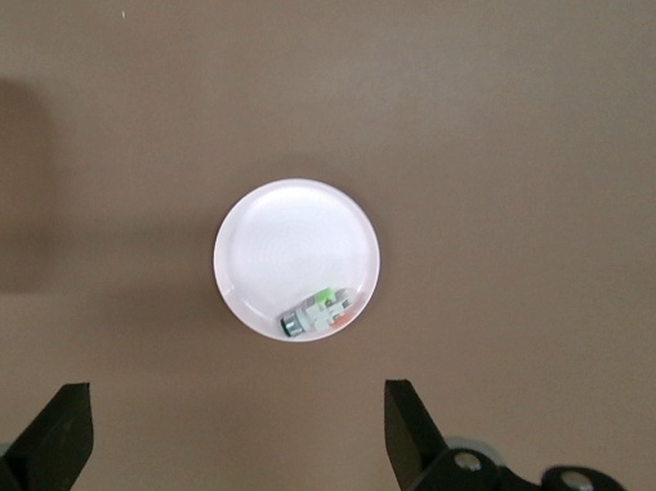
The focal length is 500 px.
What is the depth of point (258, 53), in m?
0.547
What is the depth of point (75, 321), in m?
0.604
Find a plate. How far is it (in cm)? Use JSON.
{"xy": [295, 249], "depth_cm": 56.8}
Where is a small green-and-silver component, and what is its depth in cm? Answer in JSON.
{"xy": [317, 311], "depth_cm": 54.6}
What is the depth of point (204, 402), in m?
0.605
